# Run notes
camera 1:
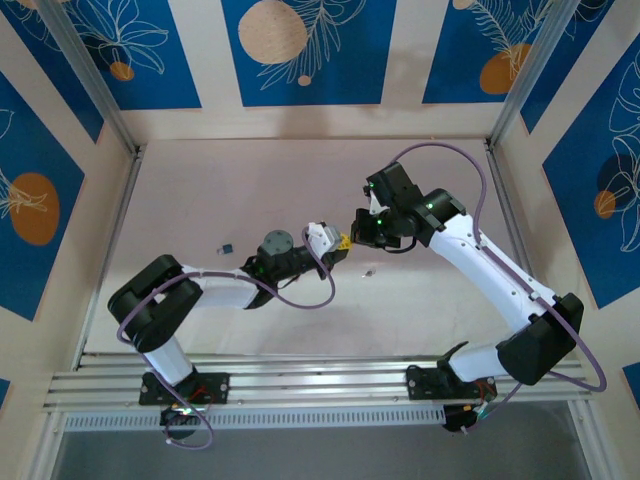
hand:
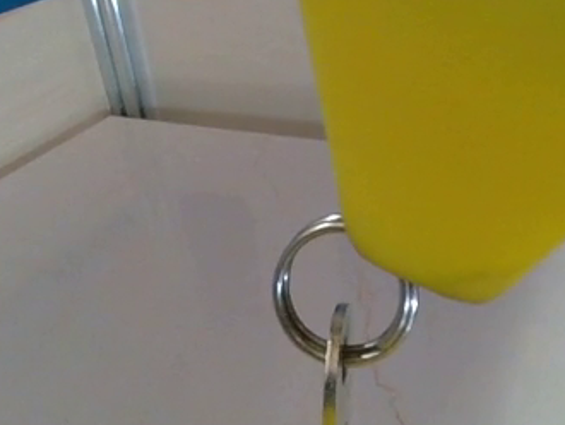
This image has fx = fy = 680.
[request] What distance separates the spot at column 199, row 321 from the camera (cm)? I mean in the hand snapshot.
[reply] 41.2 centimetres.
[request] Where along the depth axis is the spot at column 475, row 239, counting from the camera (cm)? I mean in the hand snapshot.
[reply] 5.3 centimetres, roughly.
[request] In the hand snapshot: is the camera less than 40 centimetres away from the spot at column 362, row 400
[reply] Yes
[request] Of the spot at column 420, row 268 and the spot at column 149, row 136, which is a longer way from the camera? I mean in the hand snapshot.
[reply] My answer is the spot at column 149, row 136.
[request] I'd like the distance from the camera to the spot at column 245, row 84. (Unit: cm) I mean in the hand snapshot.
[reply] 71.0 centimetres or so.
